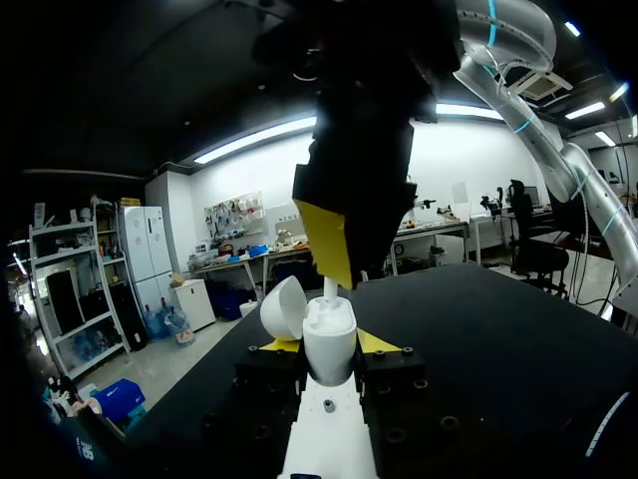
Can you estimate how far the white earbud case at (330, 334) is from the spot at pixel (266, 232)?

3.27m

What's the camera's distance to the white earbud case at (330, 334)?

0.09m

Length of the straight line joining the spot at pixel (309, 125) and the spot at pixel (206, 134)?

1.71m

Give me the direct distance from the spot at pixel (296, 267) to the spot at pixel (468, 300).

2.19m

What's the depth of the spot at pixel (266, 232) in this frame?

3.17m

Which one's further back, the spot at pixel (284, 294) or the spot at pixel (206, 134)?

the spot at pixel (206, 134)

What distance separates the spot at pixel (309, 125) from the camera?

2.61m

